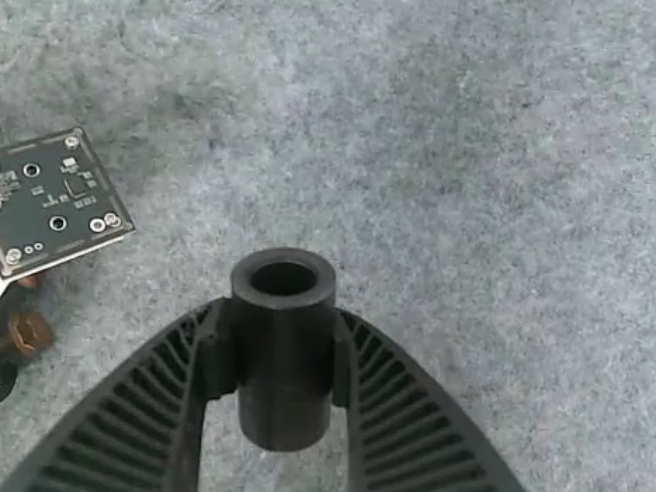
Between the spot at pixel 630,193 and the spot at pixel 125,465, the lens is nearest to the spot at pixel 125,465.
Measured from the camera, the spot at pixel 537,416 is 28 centimetres away.
The spot at pixel 388,241 lies at roughly 29 centimetres from the camera.
